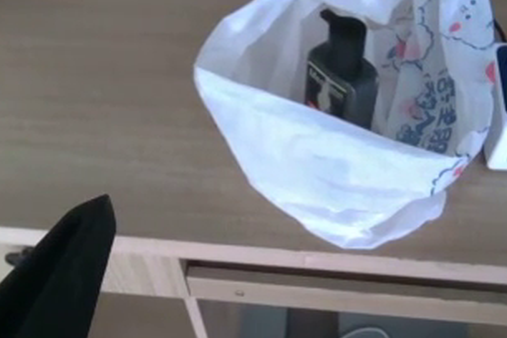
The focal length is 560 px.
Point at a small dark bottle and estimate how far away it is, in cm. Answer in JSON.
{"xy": [342, 73], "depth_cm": 45.7}
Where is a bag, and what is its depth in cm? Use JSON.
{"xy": [357, 181], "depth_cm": 43.5}
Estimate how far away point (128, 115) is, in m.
0.571
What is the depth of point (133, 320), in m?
1.089
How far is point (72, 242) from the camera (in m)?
0.107
